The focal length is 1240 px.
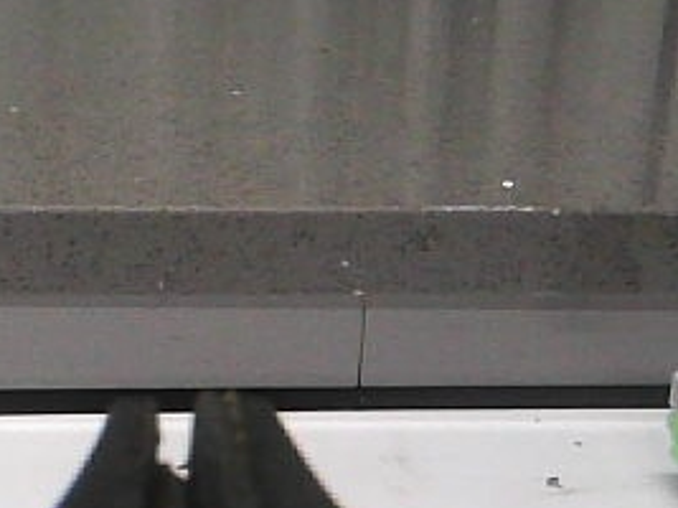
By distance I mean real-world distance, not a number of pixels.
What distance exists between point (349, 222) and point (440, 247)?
4.1 cm

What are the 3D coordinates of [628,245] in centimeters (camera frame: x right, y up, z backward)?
(12.0, 0.4, -54.1)

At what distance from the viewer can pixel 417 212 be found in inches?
20.59

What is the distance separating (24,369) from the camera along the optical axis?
0.537 metres

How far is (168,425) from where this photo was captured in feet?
1.712

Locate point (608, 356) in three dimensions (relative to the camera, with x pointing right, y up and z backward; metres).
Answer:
(0.119, -0.045, -0.578)

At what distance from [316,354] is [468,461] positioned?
8.1 cm

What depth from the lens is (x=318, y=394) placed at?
567mm

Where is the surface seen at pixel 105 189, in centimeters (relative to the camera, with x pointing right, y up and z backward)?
(-10.0, 2.8, -52.7)

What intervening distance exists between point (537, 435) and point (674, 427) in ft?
0.211

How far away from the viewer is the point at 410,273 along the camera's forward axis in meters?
0.532

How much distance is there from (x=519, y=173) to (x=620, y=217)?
0.057m

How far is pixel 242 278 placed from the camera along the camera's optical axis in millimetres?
523

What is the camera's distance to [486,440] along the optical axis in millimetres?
542

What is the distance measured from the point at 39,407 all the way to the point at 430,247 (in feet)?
0.608

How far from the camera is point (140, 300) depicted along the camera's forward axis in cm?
52.7

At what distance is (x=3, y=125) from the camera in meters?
0.609

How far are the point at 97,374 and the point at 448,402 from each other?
6.30 inches
